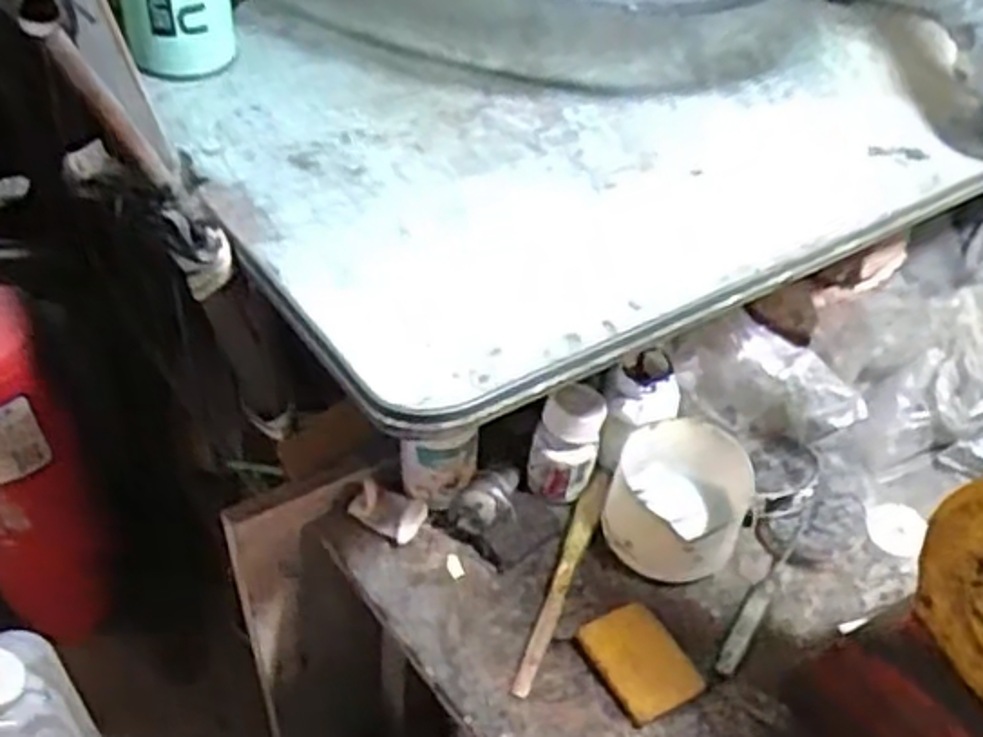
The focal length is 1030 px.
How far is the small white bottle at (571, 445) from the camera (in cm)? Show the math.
Endpoints: (581, 383), (553, 506)
Actual size ≈ 8.3 cm
Size in the image = √((581 - 553)² + (506 - 383)²) = 126 px
Distance = focal length · actual size / size in the image = 1030 · 8.3 / 126 = 67.8 cm
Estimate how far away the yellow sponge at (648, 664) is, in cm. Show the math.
Endpoints: (603, 614), (675, 711)
Actual size ≈ 7.3 cm
Size in the image = √((675 - 603)² + (711 - 614)²) = 121 px
Distance = focal length · actual size / size in the image = 1030 · 7.3 / 121 = 62.1 cm
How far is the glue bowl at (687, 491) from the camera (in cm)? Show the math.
Endpoints: (678, 417), (677, 585)
Actual size ≈ 11.0 cm
Size in the image = √((678 - 677)² + (585 - 417)²) = 168 px
Distance = focal length · actual size / size in the image = 1030 · 11.0 / 168 = 67.4 cm
